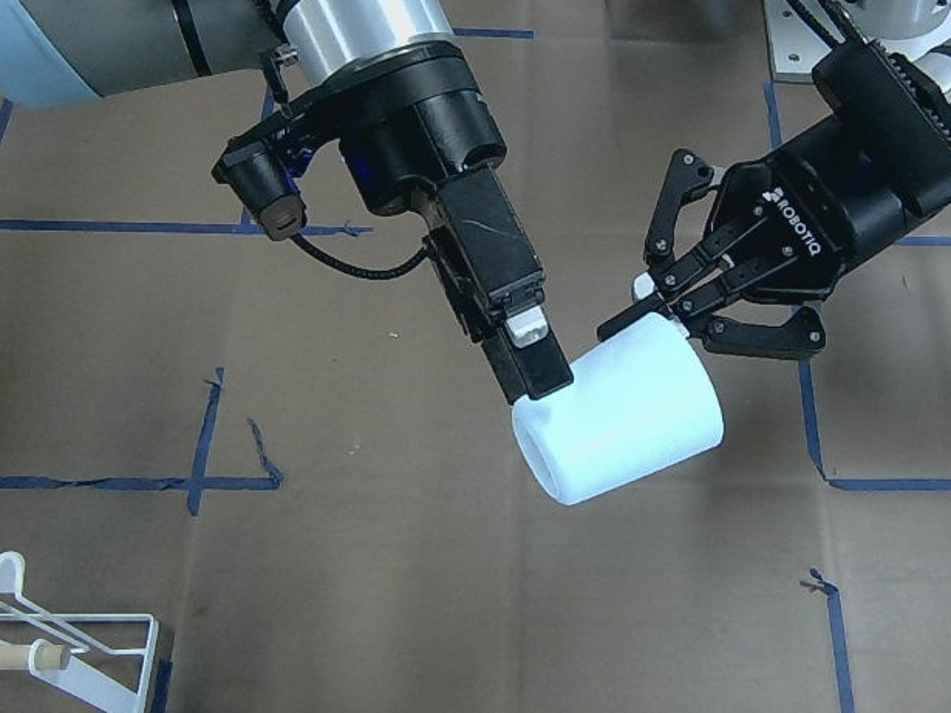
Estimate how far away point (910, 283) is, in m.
0.962
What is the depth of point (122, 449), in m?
0.850
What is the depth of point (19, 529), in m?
0.816
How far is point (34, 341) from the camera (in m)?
0.899
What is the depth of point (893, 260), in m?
0.981
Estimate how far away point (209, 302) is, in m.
0.919
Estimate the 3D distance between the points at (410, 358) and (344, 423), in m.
0.078
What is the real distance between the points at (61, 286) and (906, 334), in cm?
72.9
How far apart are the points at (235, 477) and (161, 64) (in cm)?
36.3
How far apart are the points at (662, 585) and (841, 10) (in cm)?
62.3
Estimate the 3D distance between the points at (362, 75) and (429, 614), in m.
0.448
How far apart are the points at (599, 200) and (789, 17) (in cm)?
29.9
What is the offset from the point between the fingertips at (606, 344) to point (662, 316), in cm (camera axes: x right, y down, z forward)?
2.7, -1.4, -1.4
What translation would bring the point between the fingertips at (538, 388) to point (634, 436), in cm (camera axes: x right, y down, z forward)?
4.7, 2.2, -1.6
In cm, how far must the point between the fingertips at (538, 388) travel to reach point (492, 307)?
7.1
